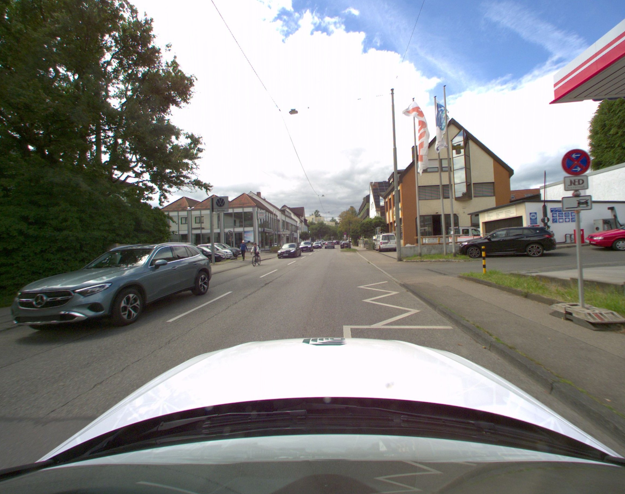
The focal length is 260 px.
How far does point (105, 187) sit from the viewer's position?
10685 millimetres

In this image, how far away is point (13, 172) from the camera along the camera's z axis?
9.81m

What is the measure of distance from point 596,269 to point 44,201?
18.2m

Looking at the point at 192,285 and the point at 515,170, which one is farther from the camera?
the point at 515,170

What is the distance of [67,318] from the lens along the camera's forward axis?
4999 millimetres

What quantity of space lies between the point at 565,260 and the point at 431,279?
695cm

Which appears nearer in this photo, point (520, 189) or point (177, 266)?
point (177, 266)

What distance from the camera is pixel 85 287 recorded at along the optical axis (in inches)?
203

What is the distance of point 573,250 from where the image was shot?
13.2 metres

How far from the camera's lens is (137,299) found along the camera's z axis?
5606 millimetres

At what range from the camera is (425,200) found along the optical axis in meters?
26.9

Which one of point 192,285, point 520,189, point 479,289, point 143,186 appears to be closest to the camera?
point 479,289

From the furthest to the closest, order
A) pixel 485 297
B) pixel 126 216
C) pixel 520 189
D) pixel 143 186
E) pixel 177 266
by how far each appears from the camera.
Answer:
1. pixel 520 189
2. pixel 143 186
3. pixel 126 216
4. pixel 177 266
5. pixel 485 297

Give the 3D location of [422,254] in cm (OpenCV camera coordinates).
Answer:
(701, 46, 1635)

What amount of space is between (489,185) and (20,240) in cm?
3338

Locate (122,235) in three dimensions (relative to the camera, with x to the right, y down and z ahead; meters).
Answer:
(-7.90, -0.47, 11.09)

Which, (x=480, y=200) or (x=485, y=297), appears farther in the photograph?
(x=480, y=200)

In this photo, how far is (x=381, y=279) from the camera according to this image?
9937mm

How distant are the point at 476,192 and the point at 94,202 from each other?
30463 mm

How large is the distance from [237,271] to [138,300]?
968 cm

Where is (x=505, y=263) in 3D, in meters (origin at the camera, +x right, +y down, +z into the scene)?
(8.57, 0.72, 11.32)

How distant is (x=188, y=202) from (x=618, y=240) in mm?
45646

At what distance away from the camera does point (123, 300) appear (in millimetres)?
5271
